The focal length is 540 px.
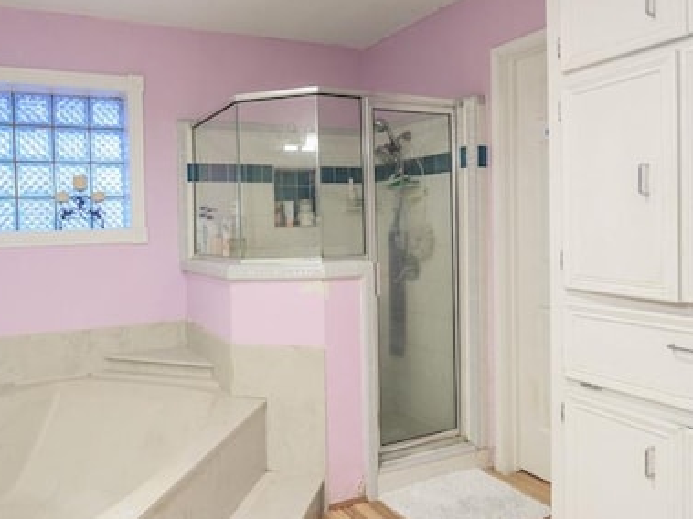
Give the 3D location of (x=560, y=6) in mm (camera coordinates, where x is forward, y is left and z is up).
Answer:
(1702, -624, 760)

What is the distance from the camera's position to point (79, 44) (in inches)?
105

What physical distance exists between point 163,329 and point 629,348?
7.38 ft

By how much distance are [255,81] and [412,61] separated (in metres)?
0.93

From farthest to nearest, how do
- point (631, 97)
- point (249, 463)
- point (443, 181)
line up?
point (443, 181), point (249, 463), point (631, 97)

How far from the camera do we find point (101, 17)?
2.70m

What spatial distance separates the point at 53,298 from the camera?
2673 mm

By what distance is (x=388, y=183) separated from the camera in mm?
2730

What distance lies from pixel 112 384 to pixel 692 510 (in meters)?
2.28

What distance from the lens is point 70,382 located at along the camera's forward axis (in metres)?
2.60

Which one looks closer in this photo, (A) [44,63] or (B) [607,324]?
(B) [607,324]

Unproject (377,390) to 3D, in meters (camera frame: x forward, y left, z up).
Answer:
(2.58, -0.13, -0.60)

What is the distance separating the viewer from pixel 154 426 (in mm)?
2404

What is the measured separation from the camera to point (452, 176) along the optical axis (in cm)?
286

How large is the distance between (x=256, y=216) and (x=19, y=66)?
144cm

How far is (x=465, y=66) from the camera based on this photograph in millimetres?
2841

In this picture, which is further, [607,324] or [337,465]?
[337,465]

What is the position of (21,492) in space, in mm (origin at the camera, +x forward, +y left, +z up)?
(2266, 1450, -1039)

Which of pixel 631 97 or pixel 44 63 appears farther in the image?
pixel 44 63

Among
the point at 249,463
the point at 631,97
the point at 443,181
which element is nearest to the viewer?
the point at 631,97

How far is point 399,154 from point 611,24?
4.20 ft

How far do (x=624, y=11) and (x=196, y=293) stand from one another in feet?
7.24

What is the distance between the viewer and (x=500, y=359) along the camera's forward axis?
280 centimetres
